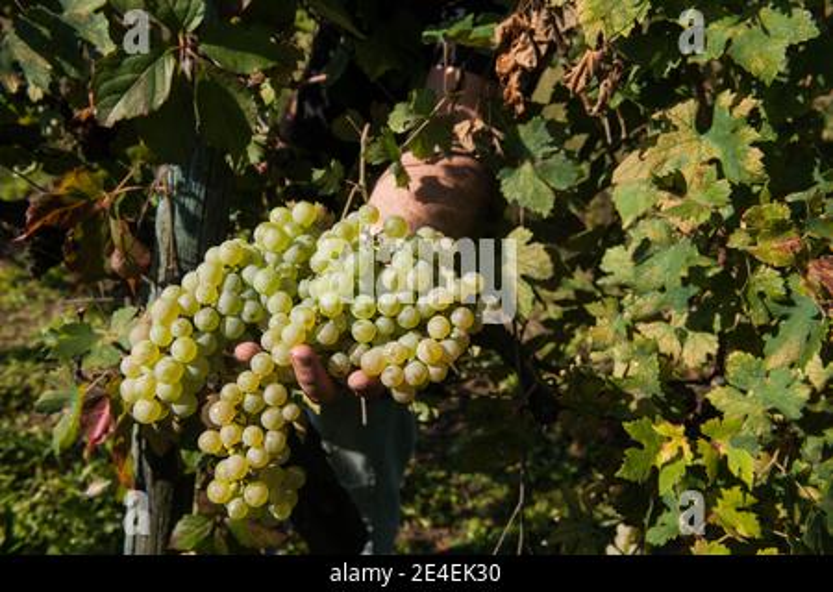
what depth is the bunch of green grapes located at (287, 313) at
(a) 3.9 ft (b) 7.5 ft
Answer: (a) 3.9 ft
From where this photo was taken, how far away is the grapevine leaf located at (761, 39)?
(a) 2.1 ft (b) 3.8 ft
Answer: (b) 3.8 ft
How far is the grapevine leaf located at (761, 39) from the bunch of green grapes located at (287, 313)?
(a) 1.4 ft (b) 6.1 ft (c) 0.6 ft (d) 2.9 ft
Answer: (a) 1.4 ft
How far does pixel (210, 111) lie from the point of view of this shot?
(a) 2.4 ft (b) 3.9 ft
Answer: (b) 3.9 ft
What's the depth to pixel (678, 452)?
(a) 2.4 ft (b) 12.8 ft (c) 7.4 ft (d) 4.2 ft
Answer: (d) 4.2 ft
